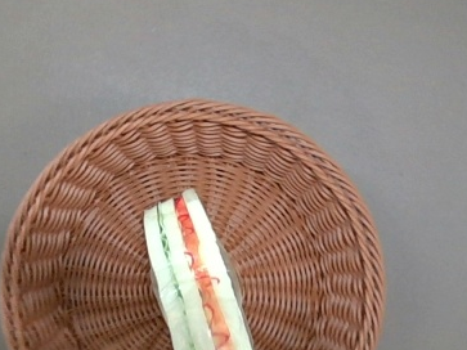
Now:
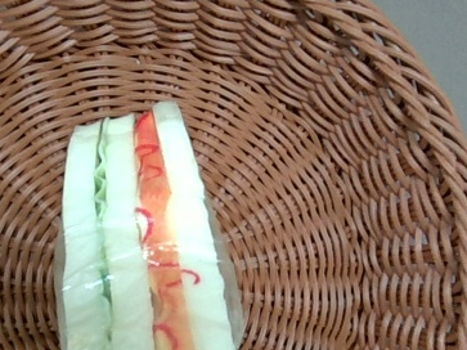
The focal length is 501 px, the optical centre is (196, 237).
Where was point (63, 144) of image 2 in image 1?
[139, 220]
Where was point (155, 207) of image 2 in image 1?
[193, 250]
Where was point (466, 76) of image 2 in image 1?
[361, 125]
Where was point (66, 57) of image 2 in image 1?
[130, 172]
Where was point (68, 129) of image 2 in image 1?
[140, 211]
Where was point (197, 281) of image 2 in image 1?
[218, 281]
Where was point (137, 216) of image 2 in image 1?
[186, 256]
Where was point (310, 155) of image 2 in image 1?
[274, 195]
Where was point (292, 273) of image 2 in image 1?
[276, 263]
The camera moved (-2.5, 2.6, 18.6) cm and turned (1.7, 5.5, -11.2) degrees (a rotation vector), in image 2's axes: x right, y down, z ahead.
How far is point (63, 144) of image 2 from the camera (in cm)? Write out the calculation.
In image 1: (139, 220)
Lens distortion: small
Corrected for the turn = (139, 220) rotated by (-1.7, -5.5, 11.2) degrees = (93, 219)
Shift in y = 219 - 144 = 75 px
Pixels from centre = 219 - 237 = -18 px
Depth = (focal length * move down - pixels from centre * move ahead) / shift = (501 * 2.6 - (-18) * 18.6) / 75 = (1302.6 - (-334.8)) / 75 = 1637.4 / 75 = 21.8 cm
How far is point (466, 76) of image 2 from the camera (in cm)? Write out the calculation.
In image 1: (361, 125)
Lens distortion: small
Corrected for the turn = (361, 125) rotated by (-1.7, -5.5, 11.2) degrees = (325, 172)
Shift in x = 325 - 466 = -141 px
Pixels from centre = 325 - 196 = 129 px
Depth = (focal length * move right - pixels from centre * move ahead) / shift = (501 * (-2.5) - 129 * 18.6) / (-141) = (-1252.5 - 2399.4) / (-141) = -3651.9 / (-141) = 25.9 cm
